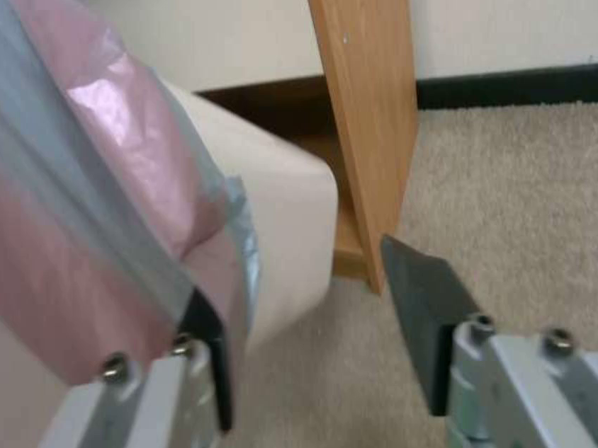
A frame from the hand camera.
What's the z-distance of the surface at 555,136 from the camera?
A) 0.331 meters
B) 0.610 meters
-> B)
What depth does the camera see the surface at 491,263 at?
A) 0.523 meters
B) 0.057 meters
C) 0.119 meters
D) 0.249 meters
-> A)
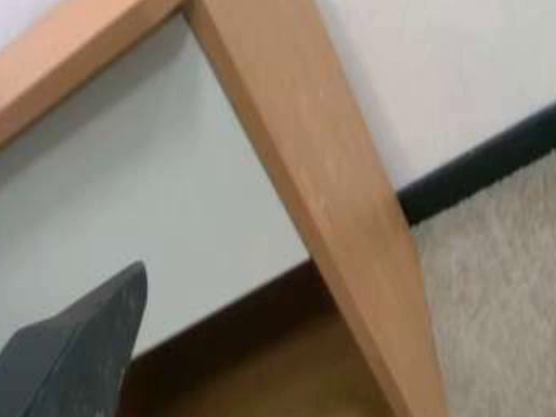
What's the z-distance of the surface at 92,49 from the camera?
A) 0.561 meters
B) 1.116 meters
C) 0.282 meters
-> C)
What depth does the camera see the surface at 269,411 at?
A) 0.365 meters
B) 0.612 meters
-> B)
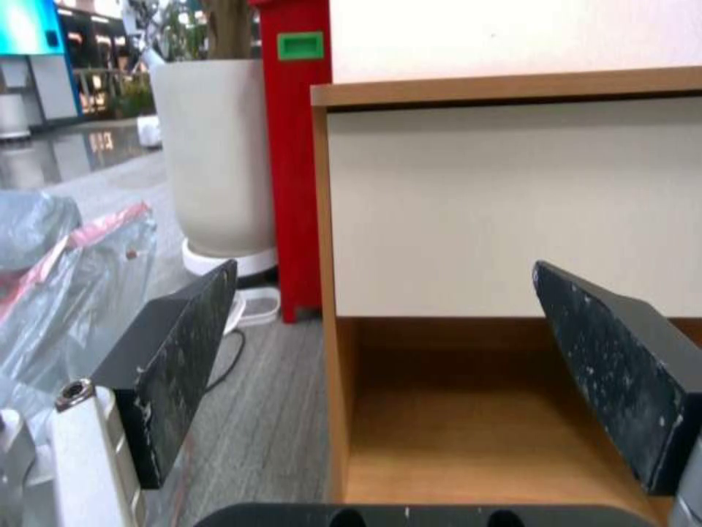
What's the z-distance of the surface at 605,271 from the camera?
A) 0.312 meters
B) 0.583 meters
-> A)
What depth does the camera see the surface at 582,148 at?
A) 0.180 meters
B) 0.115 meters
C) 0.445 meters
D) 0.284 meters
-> D)
